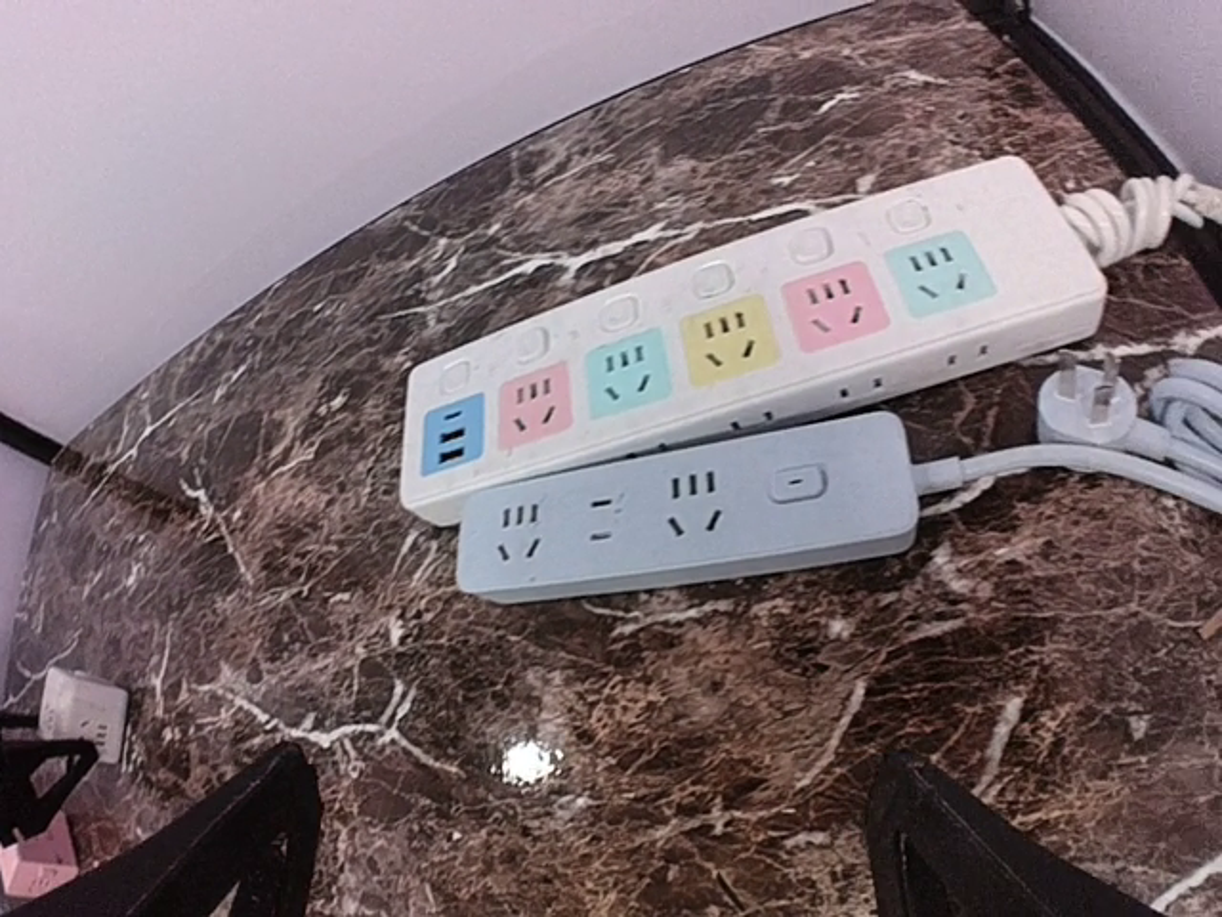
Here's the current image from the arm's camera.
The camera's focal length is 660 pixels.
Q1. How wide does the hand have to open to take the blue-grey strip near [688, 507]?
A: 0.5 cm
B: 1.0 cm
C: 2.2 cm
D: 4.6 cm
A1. D

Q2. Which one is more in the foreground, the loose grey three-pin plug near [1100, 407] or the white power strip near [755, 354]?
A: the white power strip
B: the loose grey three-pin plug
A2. B

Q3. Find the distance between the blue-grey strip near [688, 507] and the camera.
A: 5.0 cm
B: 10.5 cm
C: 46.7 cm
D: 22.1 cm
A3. D

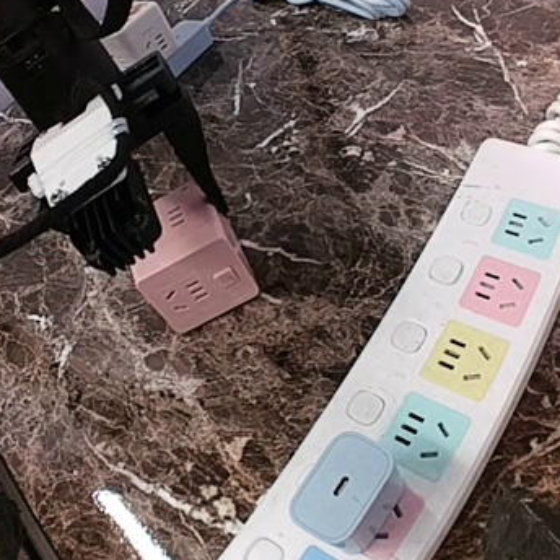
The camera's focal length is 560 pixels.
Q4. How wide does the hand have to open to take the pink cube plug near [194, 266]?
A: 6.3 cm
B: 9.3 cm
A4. A

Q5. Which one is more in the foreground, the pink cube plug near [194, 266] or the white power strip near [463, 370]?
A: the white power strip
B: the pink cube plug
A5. A

